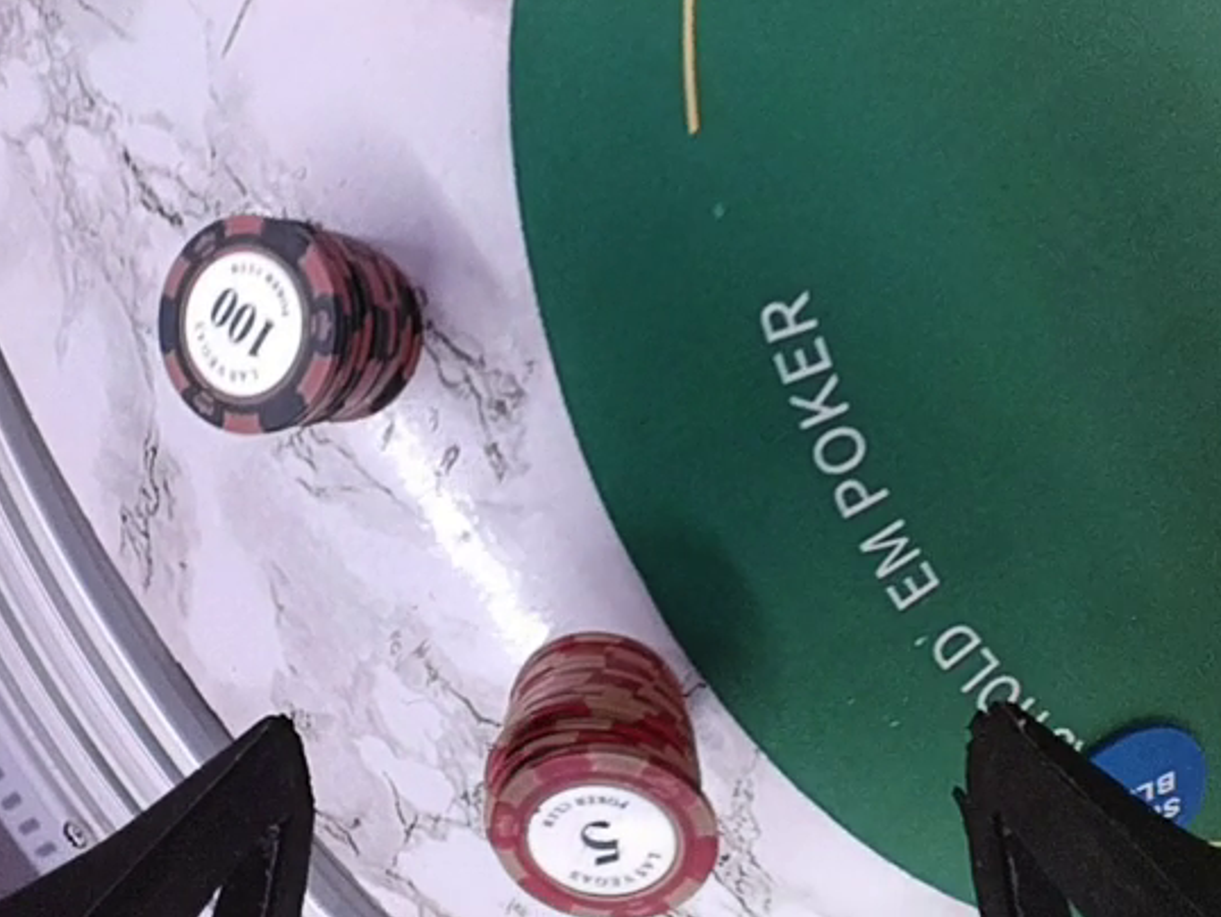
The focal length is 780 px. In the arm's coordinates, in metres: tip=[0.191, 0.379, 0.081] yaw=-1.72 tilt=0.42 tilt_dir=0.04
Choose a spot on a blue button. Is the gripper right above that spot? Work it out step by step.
Blue button: pixel (1158, 763)
Going straight down, the gripper lands at: (663, 607)
Gap right in the picture ≈ 0.126 m
Gap up in the picture ≈ -0.049 m
Picture right, in the arm's axes = (cos(yaw), sin(yaw)) = (cos(-1.72), sin(-1.72)) = (-0.149, -0.989)
Picture up, in the arm's axes = (-sin(yaw), cos(yaw)) = (0.989, -0.149)
Move = gap right · picture right + gap up · picture up = 0.126 · (-0.149, -0.989) + (-0.049) · (0.989, -0.149) = (-0.067, -0.117) m
Goal = tip + move = (0.191, 0.379) + (-0.067, -0.117) = (0.124, 0.262) m
Distance to move = √((-0.067)² + (-0.117)²) = 0.135 m
Lined up (within 0.02 m)? 0.135 ≥ 0.02, so no
